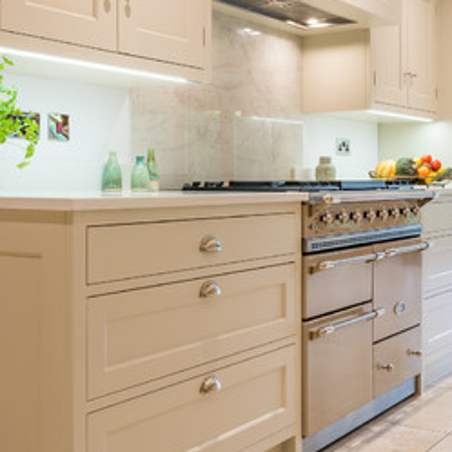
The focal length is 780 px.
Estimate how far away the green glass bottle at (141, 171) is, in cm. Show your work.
Endpoints: (140, 155), (140, 190)
Physical size ≈ 13.2 cm
Size in pixels = 190 − 155 = 35 px
Depth = focal length × physical size ÷ size in pixels = 780 × 13.2 ÷ 35 = 294.2 cm
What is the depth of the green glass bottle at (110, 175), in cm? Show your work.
Endpoints: (111, 152), (111, 192)
Physical size ≈ 13.9 cm
Size in pixels = 192 − 152 = 40 px
Depth = focal length × physical size ÷ size in pixels = 780 × 13.9 ÷ 40 = 271.1 cm
